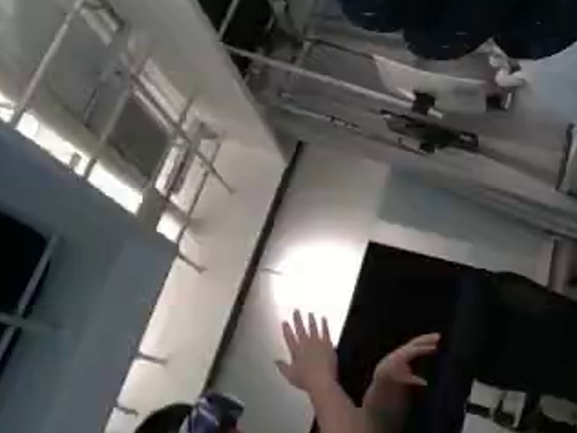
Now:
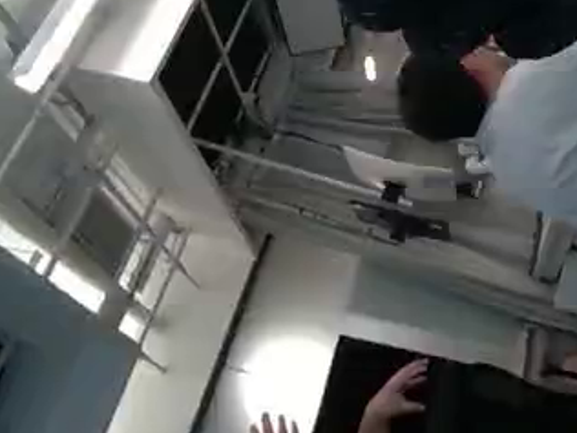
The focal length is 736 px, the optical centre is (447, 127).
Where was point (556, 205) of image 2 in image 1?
out of view
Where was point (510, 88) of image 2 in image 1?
out of view
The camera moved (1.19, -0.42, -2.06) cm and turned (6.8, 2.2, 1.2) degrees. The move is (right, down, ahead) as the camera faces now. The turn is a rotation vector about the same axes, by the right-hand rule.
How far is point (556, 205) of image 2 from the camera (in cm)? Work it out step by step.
Same point in image 1: out of view, so can't triangulate
Estimated depth ≈ 132.3 cm
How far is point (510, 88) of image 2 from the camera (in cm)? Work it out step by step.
Same point in image 1: out of view, so can't triangulate
Estimated depth ≈ 123.0 cm
